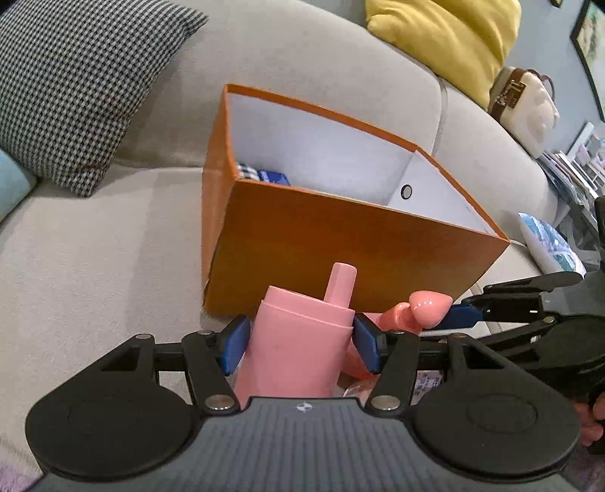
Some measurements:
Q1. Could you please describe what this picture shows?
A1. A black gripper with blue pads is holding a pink container in front of an orange-brown box on a light sofa, with cushions and a cream bag in the background.

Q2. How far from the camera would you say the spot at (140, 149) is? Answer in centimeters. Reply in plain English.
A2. Measured from the camera, the spot at (140, 149) is 31 centimeters away.

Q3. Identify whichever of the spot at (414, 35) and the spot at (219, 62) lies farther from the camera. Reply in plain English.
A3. Comparing how far the spot at (414, 35) and the spot at (219, 62) are from the camera, the farther is the spot at (414, 35).

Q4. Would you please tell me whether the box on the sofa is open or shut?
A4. The box is open at the top.

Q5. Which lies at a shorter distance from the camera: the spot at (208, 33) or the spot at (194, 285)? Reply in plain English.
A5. Of the spot at (208, 33) and the spot at (194, 285), the camera is closer to the spot at (194, 285).

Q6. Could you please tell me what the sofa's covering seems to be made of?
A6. The sofa seems to be covered in a light woven fabric.

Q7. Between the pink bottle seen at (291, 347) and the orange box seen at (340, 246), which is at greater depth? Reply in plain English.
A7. Between the pink bottle seen at (291, 347) and the orange box seen at (340, 246), the one lying at greater depth is the orange box.

